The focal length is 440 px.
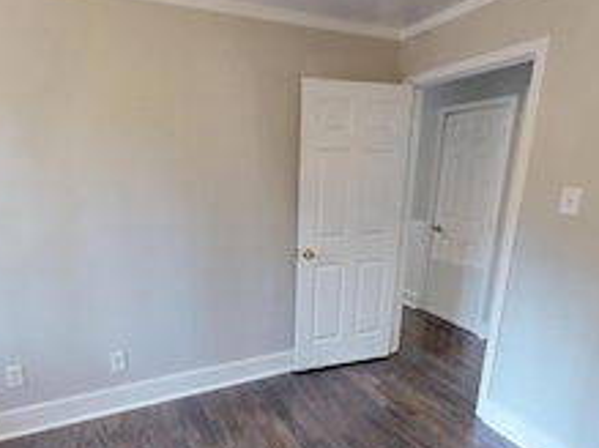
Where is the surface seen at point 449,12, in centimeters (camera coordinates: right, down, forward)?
(78, -115, 268)

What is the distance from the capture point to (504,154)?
345 centimetres

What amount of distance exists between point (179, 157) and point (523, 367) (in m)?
2.11

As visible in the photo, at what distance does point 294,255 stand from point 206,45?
1.33 metres

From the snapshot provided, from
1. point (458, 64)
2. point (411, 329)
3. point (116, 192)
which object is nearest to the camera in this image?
point (116, 192)

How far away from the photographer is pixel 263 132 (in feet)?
8.65

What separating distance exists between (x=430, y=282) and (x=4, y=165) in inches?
132

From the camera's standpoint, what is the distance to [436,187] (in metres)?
3.95

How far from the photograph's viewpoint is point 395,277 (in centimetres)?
305

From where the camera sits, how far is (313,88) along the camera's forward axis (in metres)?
2.66

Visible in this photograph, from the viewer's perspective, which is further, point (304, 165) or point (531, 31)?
point (304, 165)

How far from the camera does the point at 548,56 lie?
2179 millimetres

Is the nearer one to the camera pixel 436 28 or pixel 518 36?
pixel 518 36

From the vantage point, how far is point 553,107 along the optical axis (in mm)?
2158

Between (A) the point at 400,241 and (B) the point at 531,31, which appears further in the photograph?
(A) the point at 400,241

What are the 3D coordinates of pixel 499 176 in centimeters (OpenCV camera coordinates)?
(141, -30, 348)

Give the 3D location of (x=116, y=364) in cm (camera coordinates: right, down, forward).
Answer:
(-109, 83, 233)

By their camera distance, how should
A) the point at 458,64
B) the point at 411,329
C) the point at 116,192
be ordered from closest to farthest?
the point at 116,192
the point at 458,64
the point at 411,329

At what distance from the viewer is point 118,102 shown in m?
2.18

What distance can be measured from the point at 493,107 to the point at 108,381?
3291 mm

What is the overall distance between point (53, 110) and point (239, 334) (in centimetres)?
162

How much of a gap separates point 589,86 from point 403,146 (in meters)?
1.08

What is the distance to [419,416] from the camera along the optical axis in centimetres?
247
